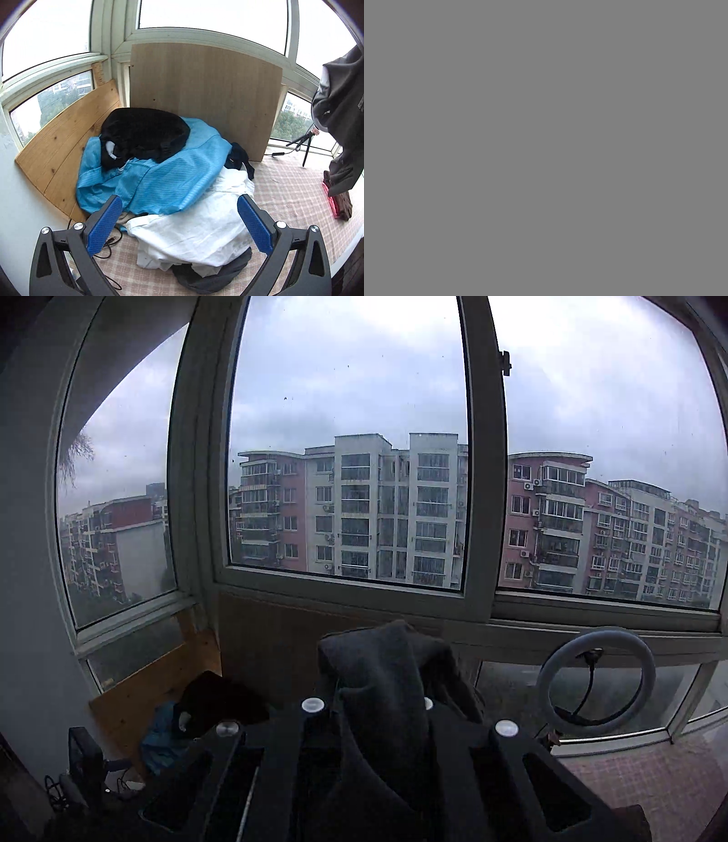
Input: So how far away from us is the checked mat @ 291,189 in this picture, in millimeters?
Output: 419 millimeters from the camera.
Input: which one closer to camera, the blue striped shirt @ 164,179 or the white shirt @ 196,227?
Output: The white shirt is nearer.
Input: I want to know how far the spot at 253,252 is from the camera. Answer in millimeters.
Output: About 263 millimeters from the camera.
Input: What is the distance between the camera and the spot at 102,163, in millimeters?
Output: Approximately 323 millimeters.
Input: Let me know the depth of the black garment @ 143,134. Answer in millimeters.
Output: Roughly 385 millimeters from the viewpoint.
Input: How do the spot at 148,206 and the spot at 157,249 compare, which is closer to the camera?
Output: the spot at 157,249
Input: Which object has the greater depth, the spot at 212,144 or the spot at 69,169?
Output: It's the spot at 212,144.
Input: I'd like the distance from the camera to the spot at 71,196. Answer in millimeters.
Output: 240 millimeters.
